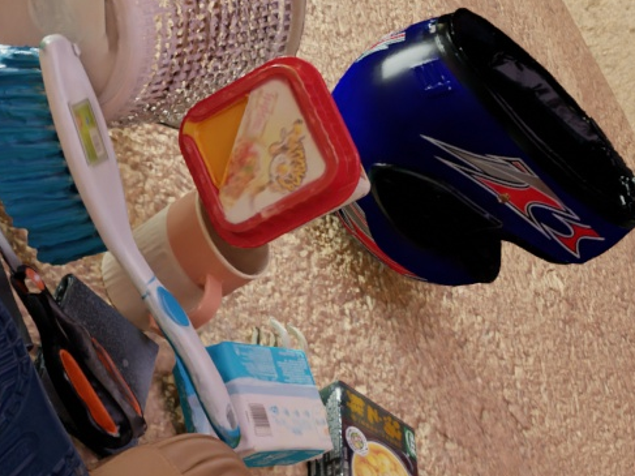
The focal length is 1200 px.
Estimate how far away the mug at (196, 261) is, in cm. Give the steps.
Edge pixels: (101, 271), (270, 252)
True span: about 12.8 cm
Span in pixels = sqrt((270 - 101)^2 + (271 - 252)^2) = 170 px
Depth = focal length * true span / span in pixels = 1200 * 12.8 / 170 = 90.4 cm
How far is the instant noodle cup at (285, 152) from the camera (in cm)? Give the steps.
Edge pixels: (196, 188), (342, 116)
True span: about 12.0 cm
Span in pixels = sqrt((342 - 196)^2 + (188 - 116)^2) = 163 px
Depth = focal length * true span / span in pixels = 1200 * 12.0 / 163 = 88.3 cm
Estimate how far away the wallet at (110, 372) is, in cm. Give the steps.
Edge pixels: (97, 295), (97, 456)
True span: about 11.4 cm
Span in pixels = 456 - 295 = 161 px
Depth = focal length * true span / span in pixels = 1200 * 11.4 / 161 = 85.0 cm
